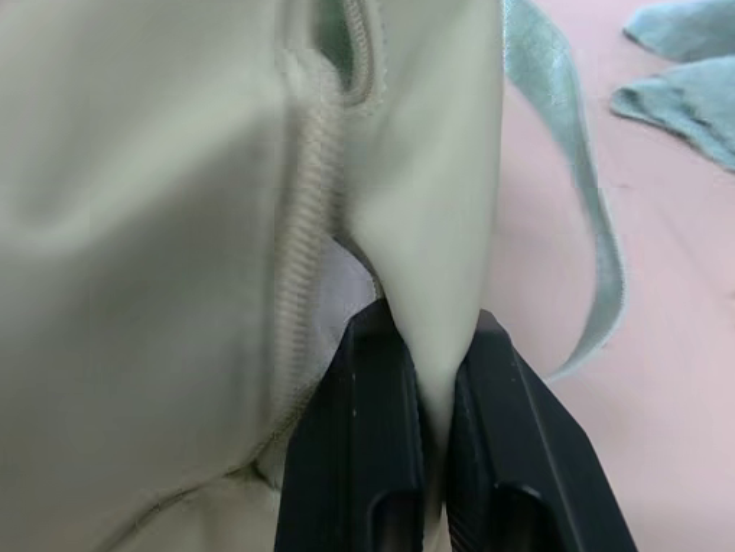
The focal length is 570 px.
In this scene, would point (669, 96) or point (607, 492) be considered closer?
point (607, 492)

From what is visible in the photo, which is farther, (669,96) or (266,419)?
(669,96)

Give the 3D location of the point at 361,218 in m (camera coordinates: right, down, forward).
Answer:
(-0.001, -0.007, 0.074)

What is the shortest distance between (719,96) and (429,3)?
0.369 metres

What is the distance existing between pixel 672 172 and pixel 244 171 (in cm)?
35.5

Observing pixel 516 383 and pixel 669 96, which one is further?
pixel 669 96

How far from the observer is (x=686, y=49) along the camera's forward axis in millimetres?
441

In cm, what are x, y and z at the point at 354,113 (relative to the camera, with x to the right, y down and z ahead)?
(-0.2, -2.2, 7.6)

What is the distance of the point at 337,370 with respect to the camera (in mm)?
69

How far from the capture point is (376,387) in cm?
6.5

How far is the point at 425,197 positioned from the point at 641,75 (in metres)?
0.424

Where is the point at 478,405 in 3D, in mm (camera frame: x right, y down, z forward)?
(12, 14, 65)

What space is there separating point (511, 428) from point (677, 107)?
15.66 inches

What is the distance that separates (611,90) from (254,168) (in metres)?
0.396

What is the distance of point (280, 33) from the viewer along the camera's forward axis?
0.251 ft

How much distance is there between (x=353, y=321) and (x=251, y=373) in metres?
0.015

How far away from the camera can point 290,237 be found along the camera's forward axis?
7.3 centimetres

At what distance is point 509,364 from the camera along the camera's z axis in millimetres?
69

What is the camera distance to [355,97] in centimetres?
7.7

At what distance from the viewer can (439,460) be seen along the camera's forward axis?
2.76 inches

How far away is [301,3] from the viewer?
0.078 metres
